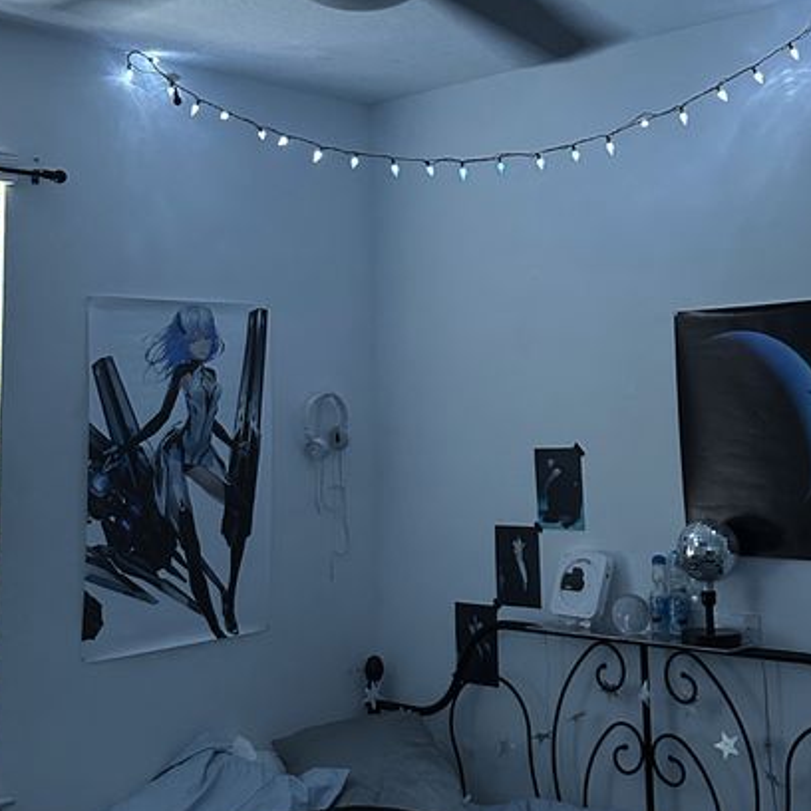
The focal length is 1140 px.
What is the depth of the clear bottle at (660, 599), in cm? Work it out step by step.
Edges: (659, 553), (659, 634)
Actual span ≈ 22.0 cm
Apparent span = 634 - 553 = 81 px
Distance = focal length × actual span / apparent span = 1140 × 22.0 / 81 = 309.6 cm
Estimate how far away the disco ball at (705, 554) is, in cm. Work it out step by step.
Edges: (705, 522), (705, 586)
Actual span ≈ 16.4 cm
Apparent span = 586 - 522 = 64 px
Distance = focal length × actual span / apparent span = 1140 × 16.4 / 64 = 292.1 cm
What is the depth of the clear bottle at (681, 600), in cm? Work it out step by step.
Edges: (676, 553), (676, 635)
Actual span ≈ 21.7 cm
Apparent span = 635 - 553 = 82 px
Distance = focal length × actual span / apparent span = 1140 × 21.7 / 82 = 301.7 cm
